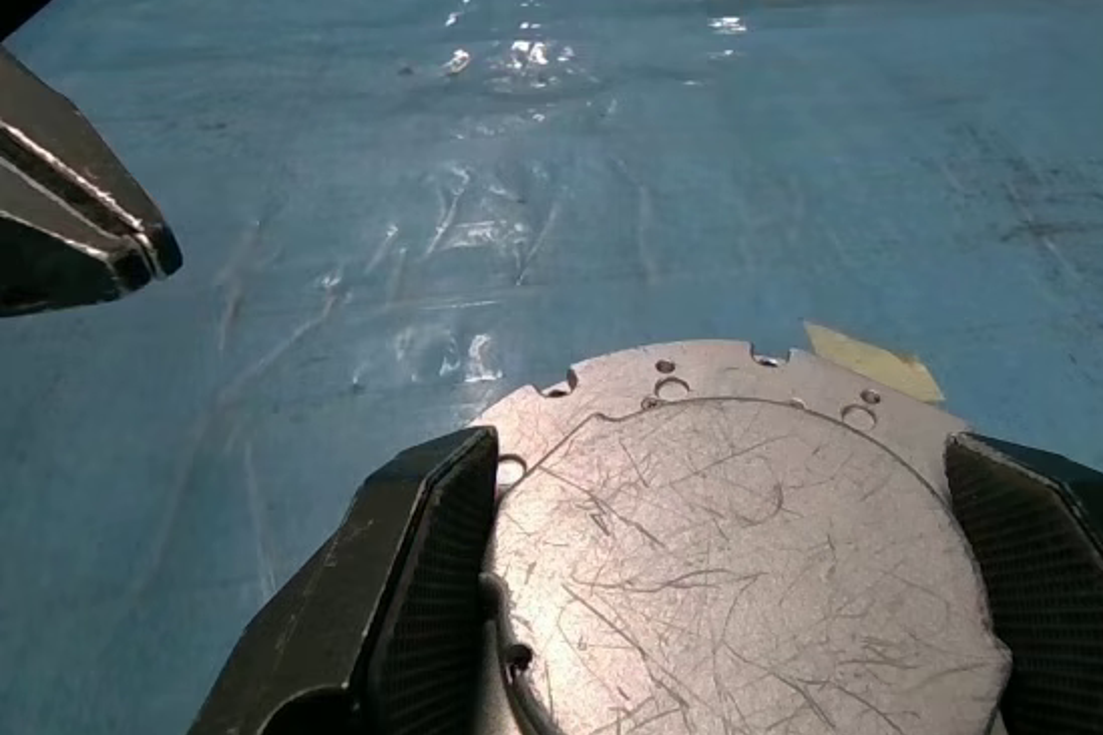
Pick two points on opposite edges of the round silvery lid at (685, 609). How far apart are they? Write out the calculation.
True size ≈ 5.3 cm
Opposite edges: (502, 644), (968, 557)
Apparent size = sqrt((968 - 502)^2 + (644 - 557)^2) = 474 px
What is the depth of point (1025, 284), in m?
0.21
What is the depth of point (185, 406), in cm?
17.0
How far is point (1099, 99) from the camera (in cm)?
30.4
